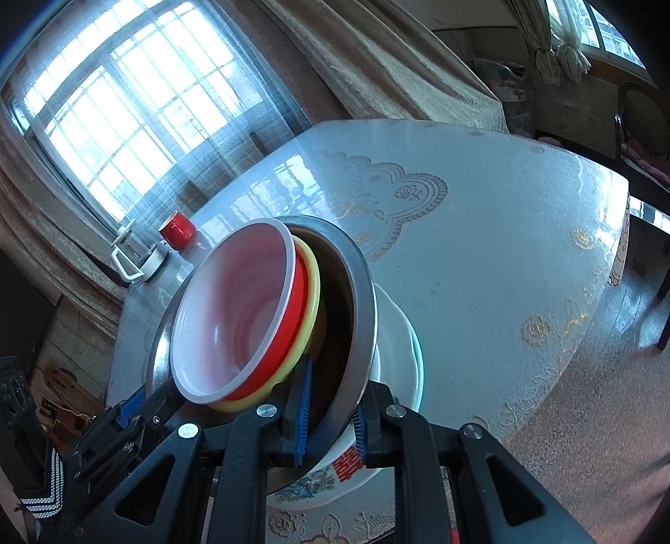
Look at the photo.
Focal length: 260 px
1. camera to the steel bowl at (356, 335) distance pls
Roughly 3.9 inches.
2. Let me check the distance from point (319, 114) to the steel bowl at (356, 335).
Roughly 44.9 inches.
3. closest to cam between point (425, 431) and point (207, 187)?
Point (425, 431).
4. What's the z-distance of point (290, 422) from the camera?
Roughly 3.0 inches.
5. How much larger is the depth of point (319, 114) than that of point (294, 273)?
Roughly 31.9 inches.
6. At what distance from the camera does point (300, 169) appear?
Roughly 22.1 inches.
